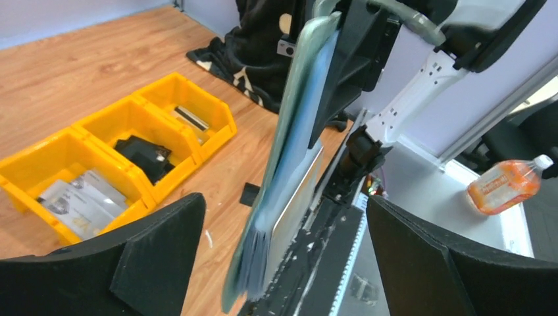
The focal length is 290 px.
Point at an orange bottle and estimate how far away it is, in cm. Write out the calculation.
Pixel: (508, 184)
Endpoints: (501, 162), (521, 201)
Apparent size = sqrt((521 - 501)^2 + (201 - 162)^2) = 44 px
Real size ≈ 10.8 cm
Depth = focal length * real size / apparent size = 290 * 10.8 / 44 = 71.2 cm
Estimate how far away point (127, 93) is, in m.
0.630
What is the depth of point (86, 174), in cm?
47.9
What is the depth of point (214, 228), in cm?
50.6
